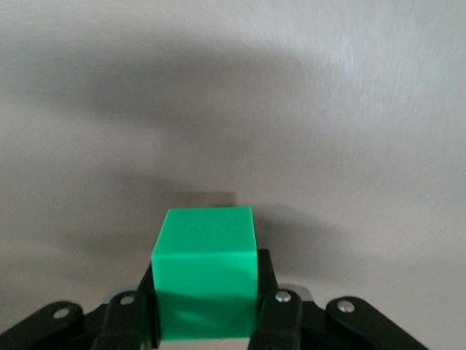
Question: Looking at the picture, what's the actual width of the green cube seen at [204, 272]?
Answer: 3.6 cm

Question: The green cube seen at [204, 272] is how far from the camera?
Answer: 12.0 cm

